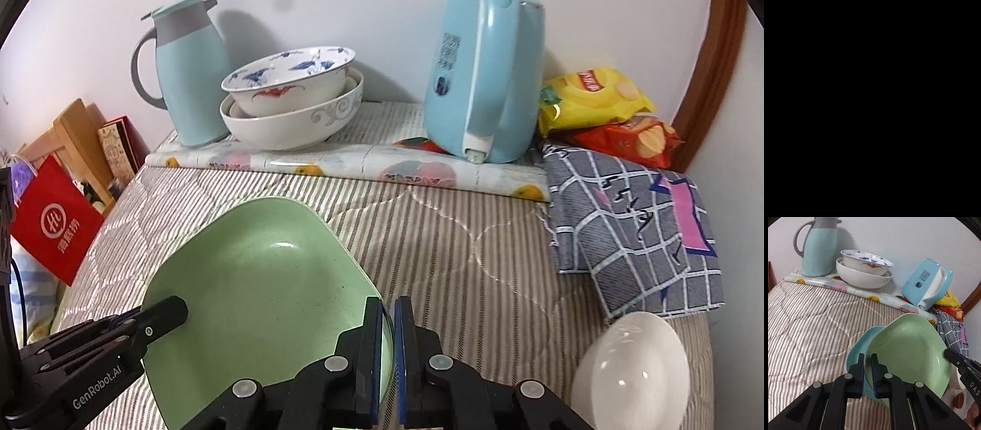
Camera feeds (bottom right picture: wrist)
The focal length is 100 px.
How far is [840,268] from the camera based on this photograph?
0.239m

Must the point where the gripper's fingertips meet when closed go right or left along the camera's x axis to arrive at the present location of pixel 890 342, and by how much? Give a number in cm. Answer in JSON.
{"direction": "right", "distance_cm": 3.4}

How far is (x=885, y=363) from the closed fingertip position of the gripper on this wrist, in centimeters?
2.9

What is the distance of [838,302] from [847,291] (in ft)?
0.150

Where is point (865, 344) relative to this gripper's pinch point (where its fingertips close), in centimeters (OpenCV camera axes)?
(-0.8, -0.4, 6.2)

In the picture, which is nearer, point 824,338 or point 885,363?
point 885,363

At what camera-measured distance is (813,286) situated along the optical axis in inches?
10.32

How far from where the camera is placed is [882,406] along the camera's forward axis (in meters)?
0.146

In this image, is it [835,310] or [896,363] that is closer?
[896,363]

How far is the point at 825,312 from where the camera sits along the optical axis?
8.92 inches

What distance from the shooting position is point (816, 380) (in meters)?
0.136

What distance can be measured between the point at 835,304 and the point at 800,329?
0.370 feet

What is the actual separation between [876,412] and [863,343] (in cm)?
14.1

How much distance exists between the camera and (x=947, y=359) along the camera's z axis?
0.132 meters

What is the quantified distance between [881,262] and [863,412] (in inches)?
17.75

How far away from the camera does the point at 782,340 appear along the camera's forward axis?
145 millimetres

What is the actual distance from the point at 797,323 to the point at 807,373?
11.4 centimetres

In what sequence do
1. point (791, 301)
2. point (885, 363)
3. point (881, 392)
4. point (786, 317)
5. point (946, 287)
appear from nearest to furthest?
1. point (881, 392)
2. point (885, 363)
3. point (786, 317)
4. point (791, 301)
5. point (946, 287)

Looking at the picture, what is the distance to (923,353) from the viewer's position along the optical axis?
0.523 ft

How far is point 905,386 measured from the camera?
68 millimetres

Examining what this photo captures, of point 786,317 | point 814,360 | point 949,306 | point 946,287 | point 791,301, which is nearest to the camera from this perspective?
point 814,360

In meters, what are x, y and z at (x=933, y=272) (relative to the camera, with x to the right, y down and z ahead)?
(0.204, -0.177, 0.269)

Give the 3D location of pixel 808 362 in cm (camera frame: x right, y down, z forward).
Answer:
(-12.4, 7.2, 14.9)

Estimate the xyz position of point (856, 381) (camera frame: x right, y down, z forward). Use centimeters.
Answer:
(-1.4, 4.6, 7.1)

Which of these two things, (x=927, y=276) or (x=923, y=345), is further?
(x=927, y=276)

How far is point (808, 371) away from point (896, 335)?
0.169 m

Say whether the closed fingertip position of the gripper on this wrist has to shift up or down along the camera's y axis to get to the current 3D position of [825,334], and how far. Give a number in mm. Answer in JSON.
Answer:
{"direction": "up", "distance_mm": 22}
